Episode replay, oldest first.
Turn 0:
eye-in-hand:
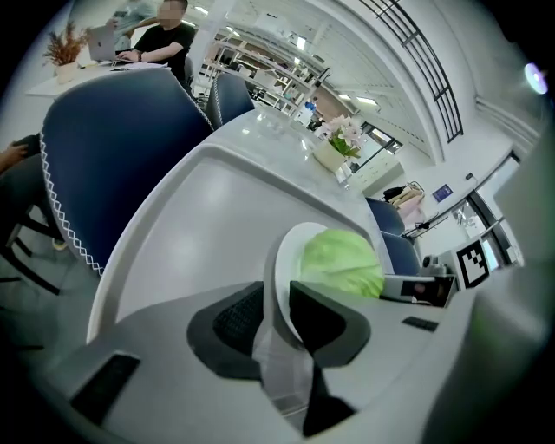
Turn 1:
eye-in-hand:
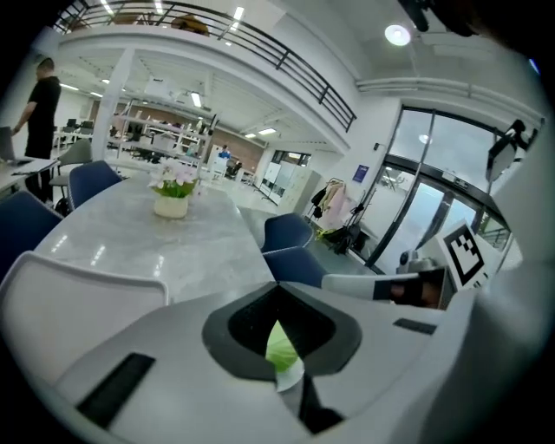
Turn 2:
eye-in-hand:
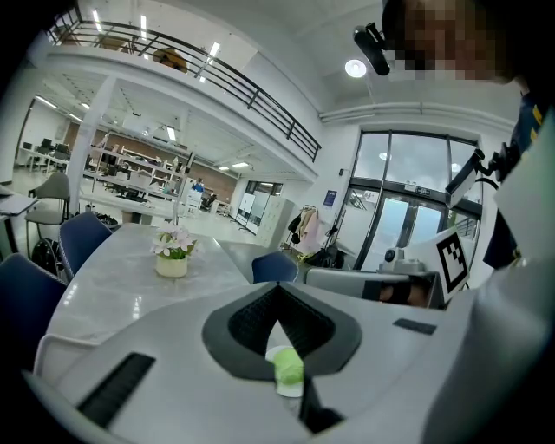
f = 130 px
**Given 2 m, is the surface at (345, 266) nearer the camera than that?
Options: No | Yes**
No

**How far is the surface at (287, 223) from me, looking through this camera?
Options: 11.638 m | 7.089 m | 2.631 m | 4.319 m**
4.319 m

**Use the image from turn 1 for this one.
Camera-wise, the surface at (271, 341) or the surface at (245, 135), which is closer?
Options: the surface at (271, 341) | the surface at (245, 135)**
the surface at (271, 341)

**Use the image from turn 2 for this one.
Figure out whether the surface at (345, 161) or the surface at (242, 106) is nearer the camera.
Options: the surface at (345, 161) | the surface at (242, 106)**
the surface at (242, 106)

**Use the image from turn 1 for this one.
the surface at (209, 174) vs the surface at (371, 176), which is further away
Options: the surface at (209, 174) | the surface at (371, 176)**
the surface at (209, 174)

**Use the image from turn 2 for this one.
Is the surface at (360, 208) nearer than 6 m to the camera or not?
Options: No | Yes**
Yes

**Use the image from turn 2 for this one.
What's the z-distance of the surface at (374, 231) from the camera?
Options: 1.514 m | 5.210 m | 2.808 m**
2.808 m

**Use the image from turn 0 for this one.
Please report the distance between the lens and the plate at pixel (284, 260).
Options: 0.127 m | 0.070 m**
0.127 m

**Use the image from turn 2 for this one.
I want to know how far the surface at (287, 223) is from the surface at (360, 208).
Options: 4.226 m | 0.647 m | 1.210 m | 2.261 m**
2.261 m

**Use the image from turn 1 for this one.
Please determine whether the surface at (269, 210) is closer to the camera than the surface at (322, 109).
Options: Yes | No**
No

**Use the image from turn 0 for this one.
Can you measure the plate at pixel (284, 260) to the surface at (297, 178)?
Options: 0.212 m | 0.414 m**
0.212 m

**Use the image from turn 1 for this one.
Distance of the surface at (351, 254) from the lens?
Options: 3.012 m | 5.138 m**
3.012 m

